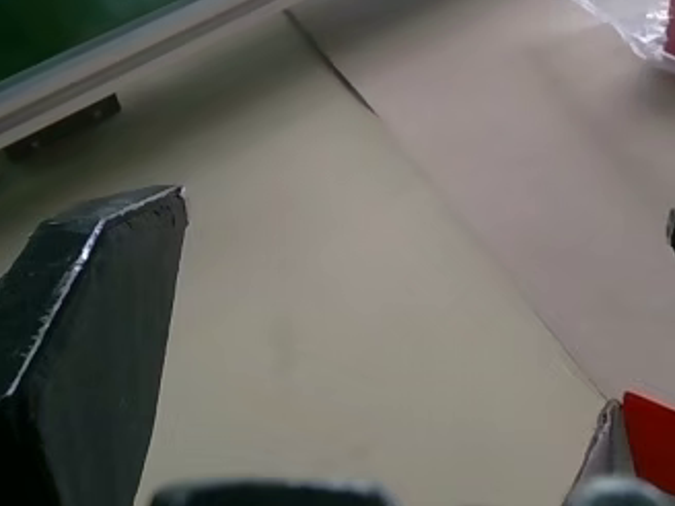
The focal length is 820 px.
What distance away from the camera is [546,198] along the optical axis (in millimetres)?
317

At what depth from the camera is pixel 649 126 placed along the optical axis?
0.338 metres

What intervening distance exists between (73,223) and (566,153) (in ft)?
0.933

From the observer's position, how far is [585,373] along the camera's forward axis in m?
0.258

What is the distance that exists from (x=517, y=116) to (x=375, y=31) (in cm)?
10.6

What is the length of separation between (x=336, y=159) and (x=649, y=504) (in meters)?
0.304

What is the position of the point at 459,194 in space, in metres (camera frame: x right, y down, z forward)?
(0.050, -0.024, 0.326)

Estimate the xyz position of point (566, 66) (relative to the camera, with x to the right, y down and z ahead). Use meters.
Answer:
(0.109, -0.088, 0.376)

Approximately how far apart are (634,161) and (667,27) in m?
0.075

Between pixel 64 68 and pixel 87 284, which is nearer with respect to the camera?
pixel 87 284

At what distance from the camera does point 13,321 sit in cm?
6.6

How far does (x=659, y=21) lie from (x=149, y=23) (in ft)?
0.755

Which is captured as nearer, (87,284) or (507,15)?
(87,284)

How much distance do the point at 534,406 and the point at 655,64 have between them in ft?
0.619

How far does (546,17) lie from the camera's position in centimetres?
40.9

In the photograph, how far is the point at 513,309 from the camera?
0.920 feet

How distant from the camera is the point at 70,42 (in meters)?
0.328

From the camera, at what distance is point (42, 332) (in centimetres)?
6.5

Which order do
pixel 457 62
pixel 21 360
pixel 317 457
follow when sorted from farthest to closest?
1. pixel 457 62
2. pixel 317 457
3. pixel 21 360

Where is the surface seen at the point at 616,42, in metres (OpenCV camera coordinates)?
(0.137, -0.103, 0.385)

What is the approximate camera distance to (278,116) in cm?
38.1

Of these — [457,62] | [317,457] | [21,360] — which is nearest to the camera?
[21,360]

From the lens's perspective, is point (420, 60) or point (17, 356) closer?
point (17, 356)
